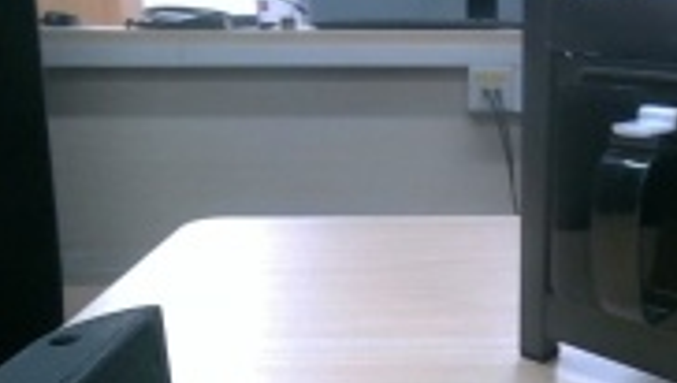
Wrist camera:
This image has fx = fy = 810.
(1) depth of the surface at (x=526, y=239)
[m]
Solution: About 0.261 m
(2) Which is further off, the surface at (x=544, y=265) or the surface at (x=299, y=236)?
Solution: The surface at (x=299, y=236)
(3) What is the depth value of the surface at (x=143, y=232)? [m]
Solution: About 1.701 m
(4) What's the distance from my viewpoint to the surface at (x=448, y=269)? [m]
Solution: About 0.380 m
